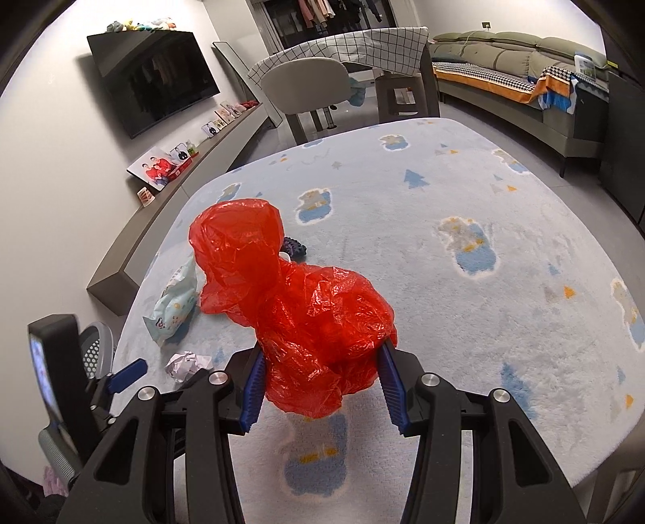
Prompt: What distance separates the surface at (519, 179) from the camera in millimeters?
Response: about 260 millimeters

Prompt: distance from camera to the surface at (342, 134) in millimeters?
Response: about 516 millimeters

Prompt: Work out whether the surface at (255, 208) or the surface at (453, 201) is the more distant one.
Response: the surface at (453, 201)

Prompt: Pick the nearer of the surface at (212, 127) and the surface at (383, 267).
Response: the surface at (383, 267)

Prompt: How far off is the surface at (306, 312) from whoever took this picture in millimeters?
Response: about 99 millimeters

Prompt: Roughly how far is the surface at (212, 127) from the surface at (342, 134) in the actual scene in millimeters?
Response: about 1703 millimeters

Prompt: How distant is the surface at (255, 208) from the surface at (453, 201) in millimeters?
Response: about 267 millimeters

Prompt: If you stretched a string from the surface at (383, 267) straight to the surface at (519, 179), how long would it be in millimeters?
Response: about 267 millimeters

